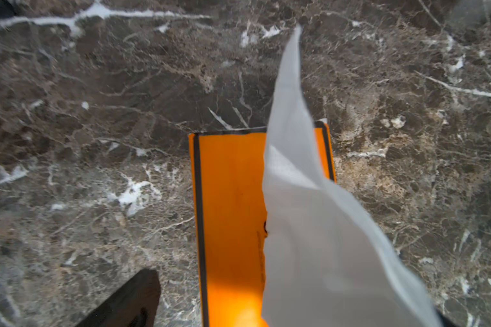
Measured in the wrist cam image, the marble near [132, 59]'s vertical distance from the end effector's aim line is 0.07 meters up.
The arm's lateral step to align the jaws with the marble near [132, 59] is 0.12 meters to the left.
